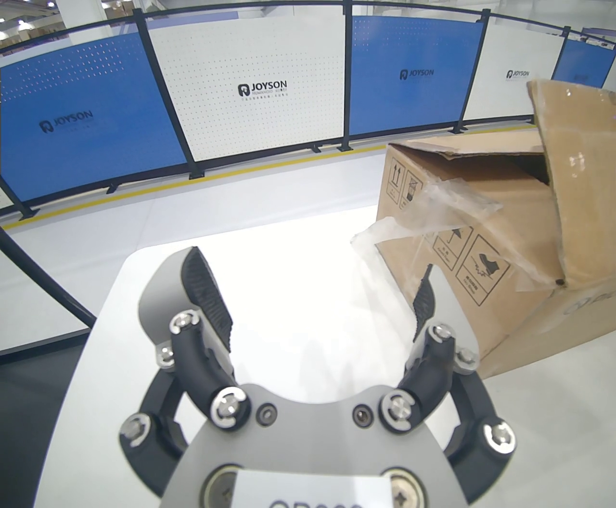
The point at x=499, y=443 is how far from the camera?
6.0cm
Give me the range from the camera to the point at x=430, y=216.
19.2cm
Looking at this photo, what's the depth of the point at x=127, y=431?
6.3cm
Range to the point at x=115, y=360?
26.0cm
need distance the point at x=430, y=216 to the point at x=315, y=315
17.9cm
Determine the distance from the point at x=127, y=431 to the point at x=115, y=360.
27.8cm
